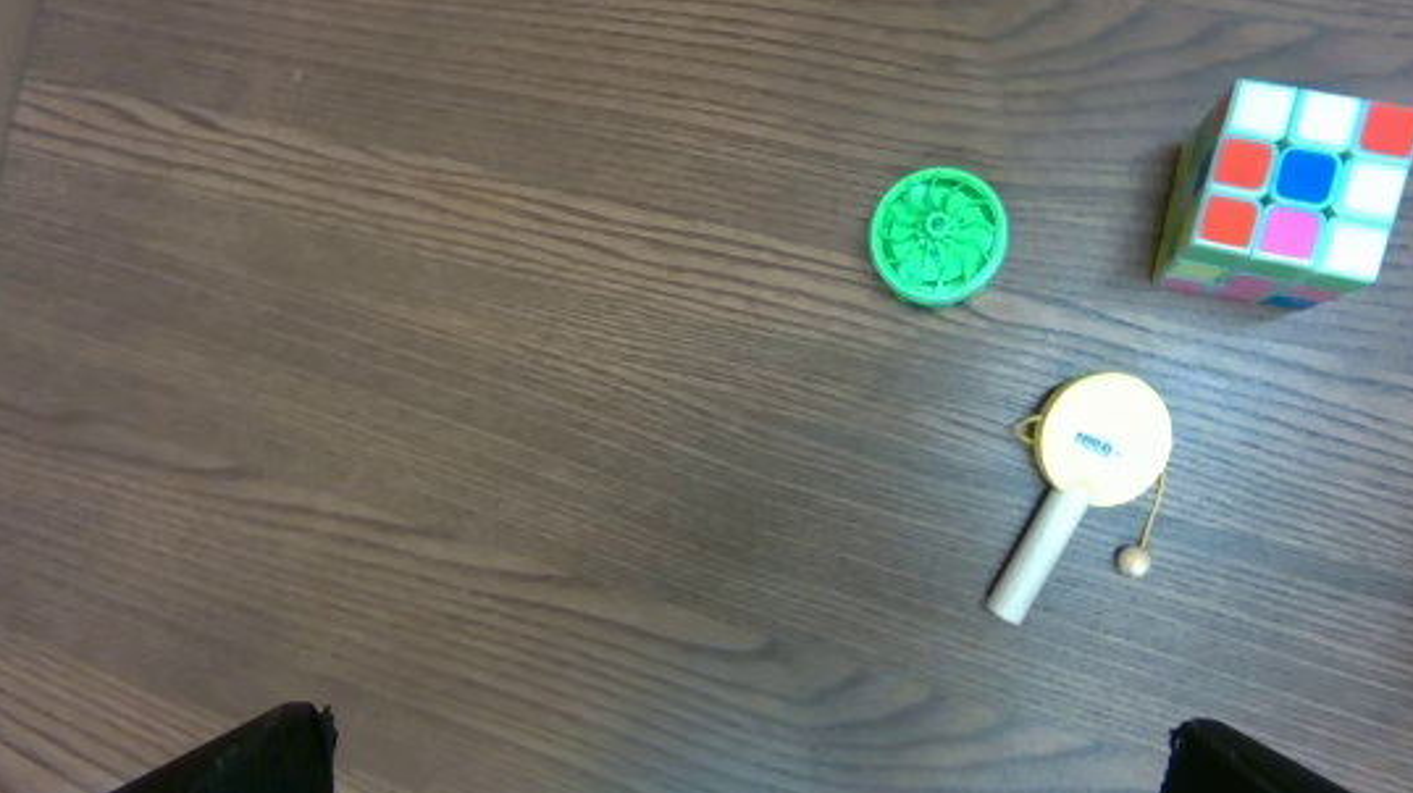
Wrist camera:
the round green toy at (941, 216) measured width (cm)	5.1
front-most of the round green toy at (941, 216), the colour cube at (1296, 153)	colour cube
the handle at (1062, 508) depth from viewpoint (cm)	31.9
